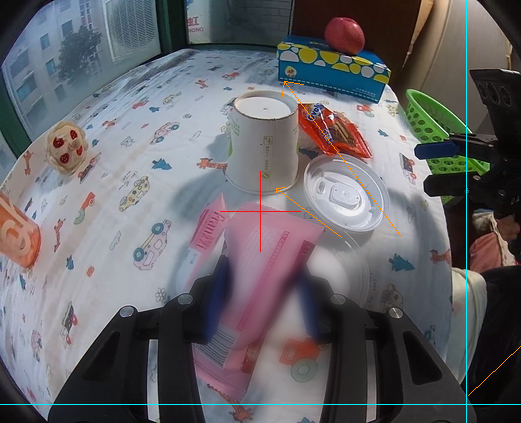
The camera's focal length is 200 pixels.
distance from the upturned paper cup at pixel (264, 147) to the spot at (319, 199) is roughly 8 cm
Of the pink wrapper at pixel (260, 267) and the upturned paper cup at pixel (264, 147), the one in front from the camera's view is the pink wrapper.
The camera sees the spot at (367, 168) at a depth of 20 cm.
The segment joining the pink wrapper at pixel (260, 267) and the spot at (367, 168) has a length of 17 cm.
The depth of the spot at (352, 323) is 6 cm.
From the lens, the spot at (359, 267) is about 16 cm away.
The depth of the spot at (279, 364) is 12 cm.
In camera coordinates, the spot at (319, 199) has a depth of 19 cm.
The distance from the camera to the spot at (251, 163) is 17 cm.
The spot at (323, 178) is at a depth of 21 cm.
